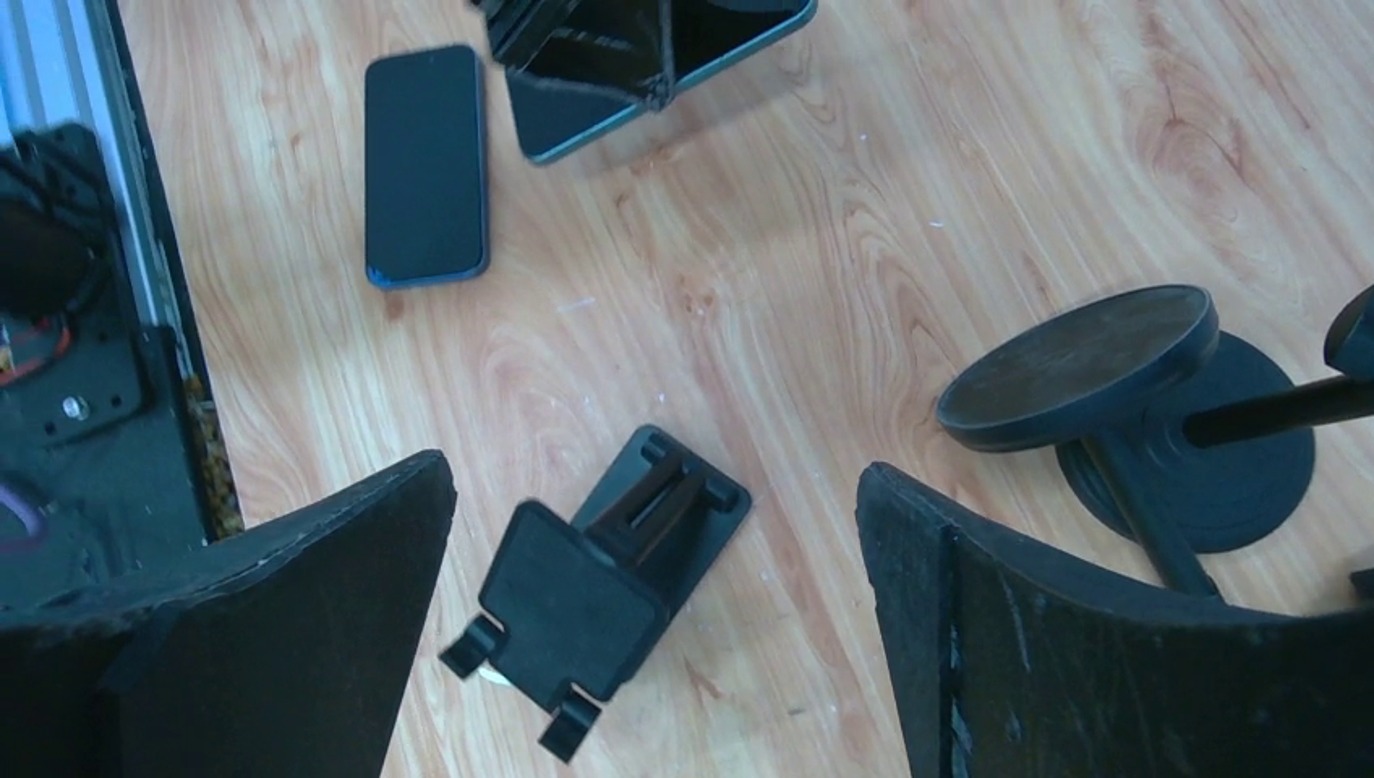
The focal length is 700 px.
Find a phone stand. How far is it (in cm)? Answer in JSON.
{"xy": [1160, 477], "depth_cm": 31.8}
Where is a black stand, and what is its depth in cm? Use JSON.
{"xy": [593, 579], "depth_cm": 25.1}
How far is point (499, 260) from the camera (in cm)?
39.4
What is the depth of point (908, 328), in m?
0.364
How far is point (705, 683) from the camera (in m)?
0.338
